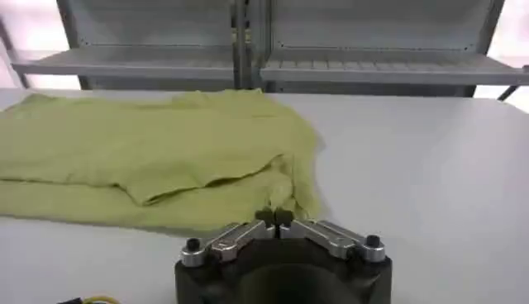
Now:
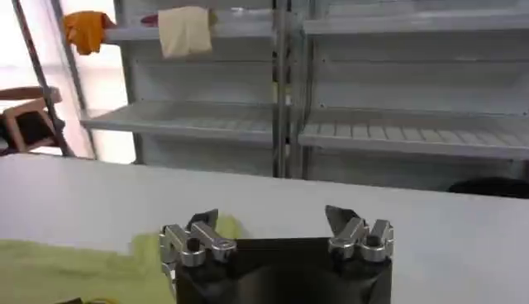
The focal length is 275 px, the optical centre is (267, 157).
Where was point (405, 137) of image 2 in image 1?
[361, 68]
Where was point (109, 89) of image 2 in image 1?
[43, 36]
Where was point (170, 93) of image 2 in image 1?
[118, 37]
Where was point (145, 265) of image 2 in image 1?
[111, 157]
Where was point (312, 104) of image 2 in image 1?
[272, 44]
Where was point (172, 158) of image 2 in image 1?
hidden
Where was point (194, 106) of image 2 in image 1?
[147, 49]
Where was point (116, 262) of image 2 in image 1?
[79, 157]
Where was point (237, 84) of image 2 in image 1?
[192, 24]
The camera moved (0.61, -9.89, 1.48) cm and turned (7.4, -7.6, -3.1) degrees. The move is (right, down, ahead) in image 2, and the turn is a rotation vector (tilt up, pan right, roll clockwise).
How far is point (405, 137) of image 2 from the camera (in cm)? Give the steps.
In image 1: (361, 68)
Lens distortion: small
Without the rotation = (361, 68) rotated by (-7.4, 7.6, 3.1) degrees = (404, 108)
Shift in y = 108 - 137 = -29 px
Pixels from centre = 108 - 157 = -49 px
Depth = (focal length × move down - pixels from centre × move ahead) / shift = (275 × (-9.89) - (-49) × 1.48) / (-29) = (-2719.75 - (-72.52)) / (-29) = -2647.23 / (-29) = 91.3 cm
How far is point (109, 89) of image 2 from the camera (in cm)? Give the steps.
In image 1: (43, 36)
Lens distortion: small
Without the rotation = (43, 36) rotated by (-7.4, 7.6, 3.1) degrees = (111, 75)
Shift in y = 75 - 89 = -14 px
Pixels from centre = 75 - 157 = -82 px
Depth = (focal length × move down - pixels from centre × move ahead) / shift = (275 × (-9.89) - (-82) × 1.48) / (-14) = (-2719.75 - (-121.36)) / (-14) = -2598.39 / (-14) = 185.6 cm
